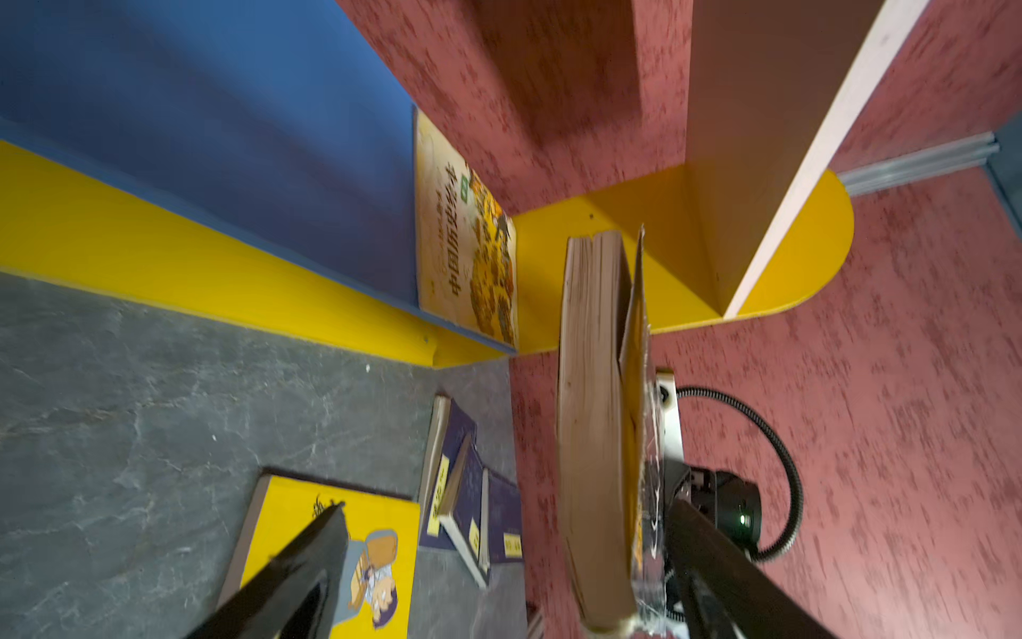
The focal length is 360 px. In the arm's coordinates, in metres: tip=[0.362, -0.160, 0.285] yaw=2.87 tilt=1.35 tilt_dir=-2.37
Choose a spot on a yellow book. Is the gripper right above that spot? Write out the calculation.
Yellow book: at (378, 573)
Going straight down, the gripper lands at: (24, 539)
Offset right in the image ≈ 0.262 m
Offset up in the image ≈ -0.028 m
Image right, in the arm's axes = (cos(yaw), sin(yaw)) = (cos(2.87), sin(2.87)) = (-0.963, 0.268)
Image up, in the arm's axes = (-sin(yaw), cos(yaw)) = (-0.268, -0.963)
Move = offset right × image right + offset up × image up = 0.262 × (-0.963, 0.268) + (-0.028) × (-0.268, -0.963) = (-0.245, 0.097) m
Target = tip + move = (0.362, -0.160) + (-0.245, 0.097) = (0.117, -0.063) m
Length of the move = √((-0.245)² + 0.097²) = 0.264 m
Lined up (within 0.02 m)? 0.264 ≥ 0.02, so no
